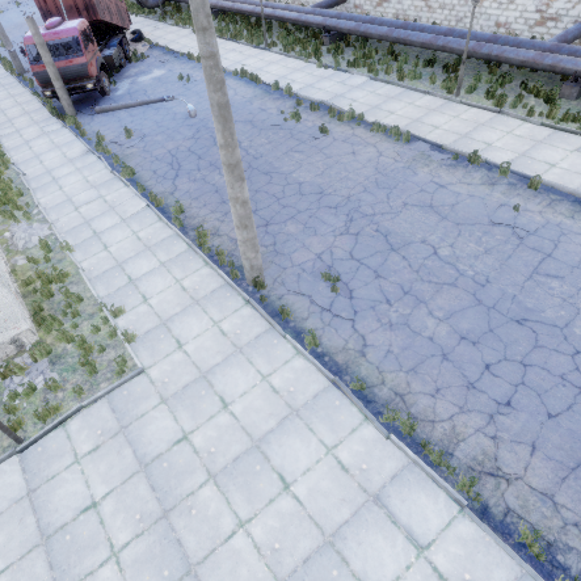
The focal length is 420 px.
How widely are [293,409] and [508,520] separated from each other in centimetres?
383

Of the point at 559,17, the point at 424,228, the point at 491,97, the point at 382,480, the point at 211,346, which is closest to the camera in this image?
the point at 382,480

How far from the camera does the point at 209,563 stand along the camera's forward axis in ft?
22.9

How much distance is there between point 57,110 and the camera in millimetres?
20826

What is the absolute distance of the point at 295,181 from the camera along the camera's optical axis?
559 inches

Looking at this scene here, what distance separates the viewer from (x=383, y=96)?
58.6ft

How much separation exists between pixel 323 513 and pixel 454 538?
6.61ft

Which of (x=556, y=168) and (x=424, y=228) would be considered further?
(x=556, y=168)

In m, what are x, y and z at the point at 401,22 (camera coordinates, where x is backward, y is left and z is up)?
(-20.20, -5.24, 12.86)

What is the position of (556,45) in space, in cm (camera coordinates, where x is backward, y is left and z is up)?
(-1635, -974, 913)

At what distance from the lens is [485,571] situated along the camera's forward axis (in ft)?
22.4

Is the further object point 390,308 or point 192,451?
point 390,308

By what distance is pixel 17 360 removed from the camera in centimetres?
995

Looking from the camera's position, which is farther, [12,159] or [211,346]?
[12,159]

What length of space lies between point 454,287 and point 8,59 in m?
36.6

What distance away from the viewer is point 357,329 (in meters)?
9.90

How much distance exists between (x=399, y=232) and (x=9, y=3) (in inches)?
2465

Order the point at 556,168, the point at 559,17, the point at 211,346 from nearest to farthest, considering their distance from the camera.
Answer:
the point at 211,346
the point at 556,168
the point at 559,17

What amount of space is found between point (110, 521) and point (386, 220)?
9.89 m

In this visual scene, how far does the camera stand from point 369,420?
844 centimetres

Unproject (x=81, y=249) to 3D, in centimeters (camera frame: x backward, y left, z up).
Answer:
(-1273, 673, 131)

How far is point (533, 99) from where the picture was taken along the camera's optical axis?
53.7 feet

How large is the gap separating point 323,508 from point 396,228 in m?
7.55
